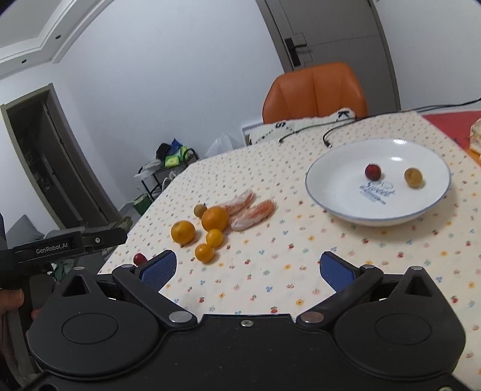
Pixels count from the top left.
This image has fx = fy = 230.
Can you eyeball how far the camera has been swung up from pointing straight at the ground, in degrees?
~62°
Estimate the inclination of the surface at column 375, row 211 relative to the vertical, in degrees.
~89°
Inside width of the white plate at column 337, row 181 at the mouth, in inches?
~7 inches
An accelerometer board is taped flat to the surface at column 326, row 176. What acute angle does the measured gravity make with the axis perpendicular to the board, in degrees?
~45°
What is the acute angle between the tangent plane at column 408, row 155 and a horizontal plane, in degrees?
~44°
